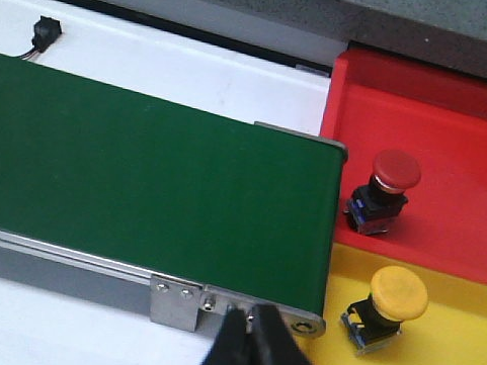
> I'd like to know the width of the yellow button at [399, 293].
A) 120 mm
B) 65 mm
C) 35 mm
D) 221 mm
C
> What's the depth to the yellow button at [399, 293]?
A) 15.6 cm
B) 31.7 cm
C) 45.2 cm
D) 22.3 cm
B
